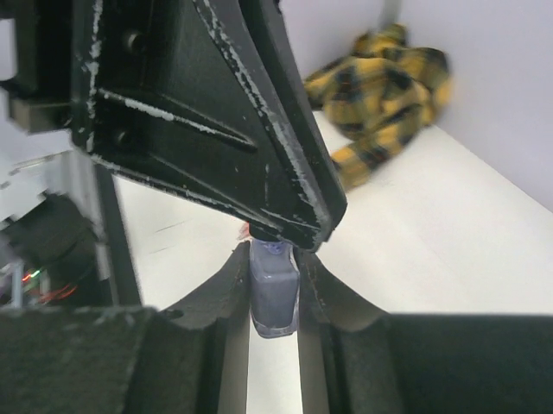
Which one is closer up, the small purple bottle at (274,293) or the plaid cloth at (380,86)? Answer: the small purple bottle
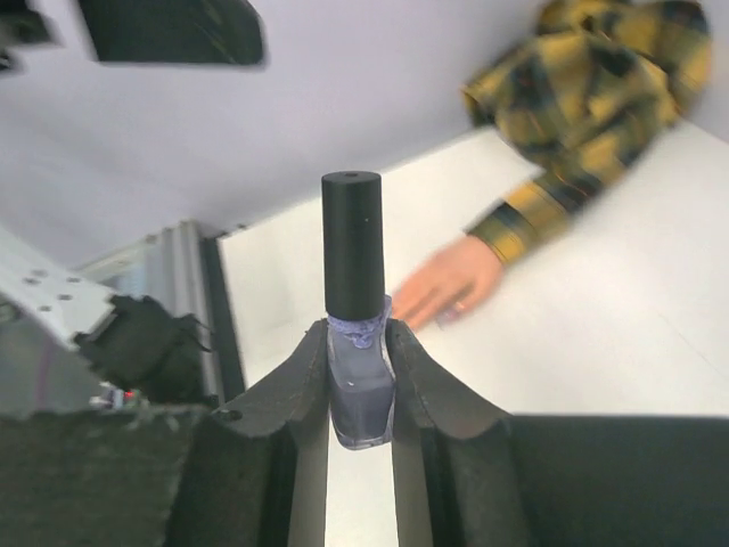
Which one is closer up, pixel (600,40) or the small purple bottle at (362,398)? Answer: the small purple bottle at (362,398)
